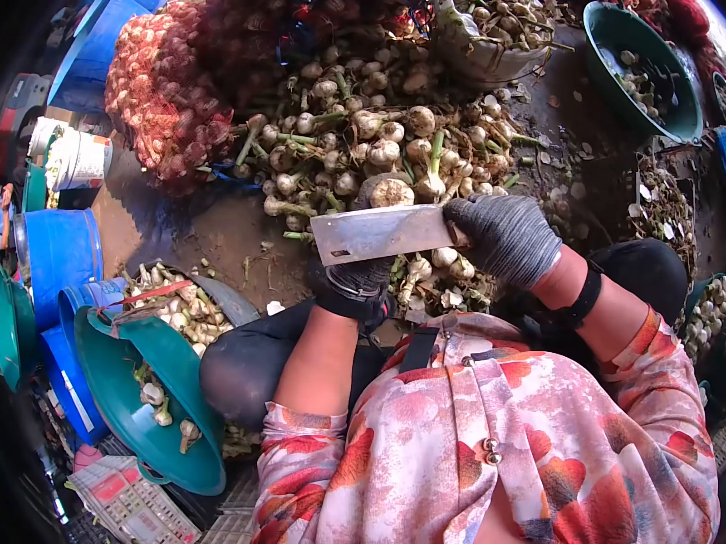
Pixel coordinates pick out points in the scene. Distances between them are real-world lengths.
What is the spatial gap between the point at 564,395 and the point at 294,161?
26.25 inches

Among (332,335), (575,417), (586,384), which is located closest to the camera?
(575,417)

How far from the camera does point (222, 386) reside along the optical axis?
315 mm

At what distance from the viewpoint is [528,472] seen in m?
0.123

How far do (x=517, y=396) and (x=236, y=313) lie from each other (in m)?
0.612

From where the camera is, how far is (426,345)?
1.053 feet

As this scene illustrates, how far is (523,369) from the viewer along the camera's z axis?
8.21 inches

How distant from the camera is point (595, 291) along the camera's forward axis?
212mm

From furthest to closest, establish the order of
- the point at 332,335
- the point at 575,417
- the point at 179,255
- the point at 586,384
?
the point at 179,255 > the point at 332,335 > the point at 586,384 > the point at 575,417

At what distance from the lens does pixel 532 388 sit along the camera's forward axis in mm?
186

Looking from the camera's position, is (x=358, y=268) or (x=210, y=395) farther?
(x=210, y=395)

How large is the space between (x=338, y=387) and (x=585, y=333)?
0.952ft

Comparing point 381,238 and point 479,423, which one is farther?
point 381,238

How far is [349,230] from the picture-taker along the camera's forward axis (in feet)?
0.826

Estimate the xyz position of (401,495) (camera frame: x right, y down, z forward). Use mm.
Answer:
(23, 153, 144)

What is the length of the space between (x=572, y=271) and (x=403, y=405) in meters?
0.210

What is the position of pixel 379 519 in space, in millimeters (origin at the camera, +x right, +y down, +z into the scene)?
(7, 160, 127)

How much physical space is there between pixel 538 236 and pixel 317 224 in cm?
21.5

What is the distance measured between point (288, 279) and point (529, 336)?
1.950 feet

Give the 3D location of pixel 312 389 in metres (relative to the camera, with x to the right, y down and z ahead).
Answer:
(-0.058, 0.131, 0.289)

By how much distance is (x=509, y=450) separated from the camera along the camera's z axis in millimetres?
145

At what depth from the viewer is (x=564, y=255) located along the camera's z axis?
232 mm

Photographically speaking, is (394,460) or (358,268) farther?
(358,268)
